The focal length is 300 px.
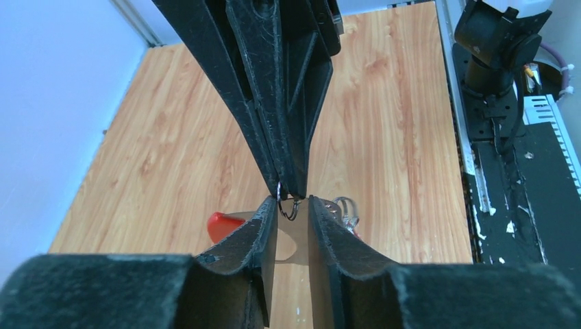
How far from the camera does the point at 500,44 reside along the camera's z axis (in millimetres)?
347

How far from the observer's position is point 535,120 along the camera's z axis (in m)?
0.41

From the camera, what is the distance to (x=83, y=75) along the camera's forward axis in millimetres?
644

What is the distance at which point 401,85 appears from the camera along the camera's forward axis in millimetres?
508

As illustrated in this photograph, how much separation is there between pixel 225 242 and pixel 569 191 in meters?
0.45

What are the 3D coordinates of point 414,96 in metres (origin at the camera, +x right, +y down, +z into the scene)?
(0.198, -0.118, 0.490)

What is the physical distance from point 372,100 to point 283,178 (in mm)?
420

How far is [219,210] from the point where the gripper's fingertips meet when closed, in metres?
0.36

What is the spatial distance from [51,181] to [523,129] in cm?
81.8

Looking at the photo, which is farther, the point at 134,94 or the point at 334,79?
the point at 134,94

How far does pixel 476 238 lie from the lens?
14.57 inches

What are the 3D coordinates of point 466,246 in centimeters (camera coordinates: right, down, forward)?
(21.2, 9.8, 36.5)

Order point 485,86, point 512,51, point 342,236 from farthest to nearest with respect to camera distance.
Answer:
point 485,86 → point 512,51 → point 342,236

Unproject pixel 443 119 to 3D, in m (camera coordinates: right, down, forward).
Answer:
(0.228, -0.074, 0.455)

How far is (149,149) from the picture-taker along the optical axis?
0.60 metres

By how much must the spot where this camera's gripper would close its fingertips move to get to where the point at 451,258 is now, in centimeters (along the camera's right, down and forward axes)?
(19.4, 9.5, 21.3)

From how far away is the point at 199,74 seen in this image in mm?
677

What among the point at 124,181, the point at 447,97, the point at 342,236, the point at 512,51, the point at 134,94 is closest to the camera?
the point at 342,236

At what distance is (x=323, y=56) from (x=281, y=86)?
0.05 meters

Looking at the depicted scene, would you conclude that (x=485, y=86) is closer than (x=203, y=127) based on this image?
Yes

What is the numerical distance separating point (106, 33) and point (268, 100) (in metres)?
0.79

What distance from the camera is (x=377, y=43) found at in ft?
1.87

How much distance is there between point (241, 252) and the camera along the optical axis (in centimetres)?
8.0

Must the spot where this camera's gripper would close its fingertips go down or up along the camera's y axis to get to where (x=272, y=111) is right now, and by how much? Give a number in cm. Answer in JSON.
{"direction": "up", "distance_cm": 4.0}

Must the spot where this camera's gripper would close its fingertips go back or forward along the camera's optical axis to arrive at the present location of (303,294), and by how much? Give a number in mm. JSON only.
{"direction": "forward", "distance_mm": 241}

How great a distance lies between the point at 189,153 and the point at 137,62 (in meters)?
0.41

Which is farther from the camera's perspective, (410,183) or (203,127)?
(203,127)
